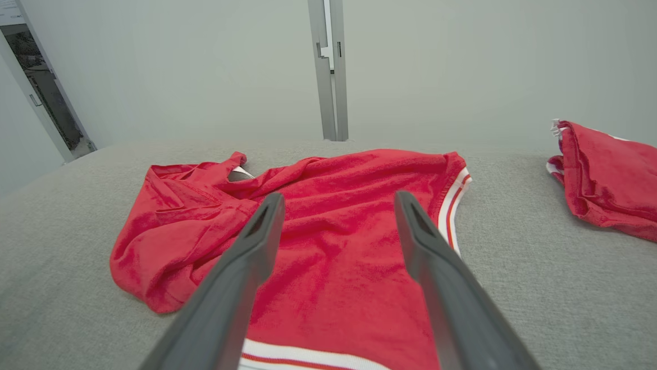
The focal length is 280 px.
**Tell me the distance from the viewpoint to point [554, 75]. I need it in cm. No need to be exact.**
60 centimetres

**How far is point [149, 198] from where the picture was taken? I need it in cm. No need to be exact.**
31 centimetres

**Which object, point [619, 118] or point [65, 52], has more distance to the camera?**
point [65, 52]

